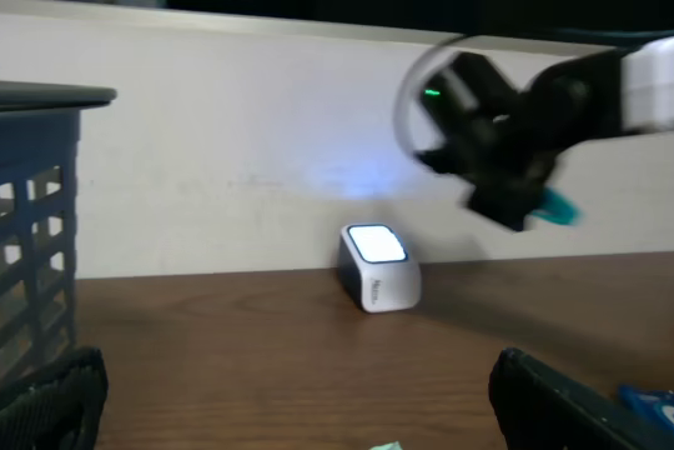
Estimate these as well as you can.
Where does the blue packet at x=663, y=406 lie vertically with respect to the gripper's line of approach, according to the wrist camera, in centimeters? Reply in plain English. The gripper's vertical error to the blue packet at x=663, y=406, expressed in its own frame, is 23.1 centimetres down.
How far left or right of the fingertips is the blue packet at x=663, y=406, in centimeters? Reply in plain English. Laterally, the blue packet at x=663, y=406 lies away from the gripper tips by 32.9 centimetres right.
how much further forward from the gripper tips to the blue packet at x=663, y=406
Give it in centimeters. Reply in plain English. The gripper's remaining advance to be level with the blue packet at x=663, y=406 is 18.2 centimetres.
